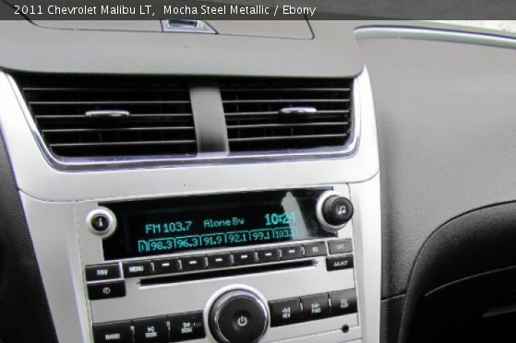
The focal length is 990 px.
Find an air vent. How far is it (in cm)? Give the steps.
Pixel: (111, 116)
Opposite edges: (30, 107), (194, 125)
Apparent span = √((194 − 30)² + (125 − 107)²) = 165 px
Real span ≈ 12.5 cm
Depth = focal length × real span / apparent span = 990 × 12.5 / 165 = 75.0 cm
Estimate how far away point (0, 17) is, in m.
0.744
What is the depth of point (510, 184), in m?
0.951
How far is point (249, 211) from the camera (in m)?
0.785
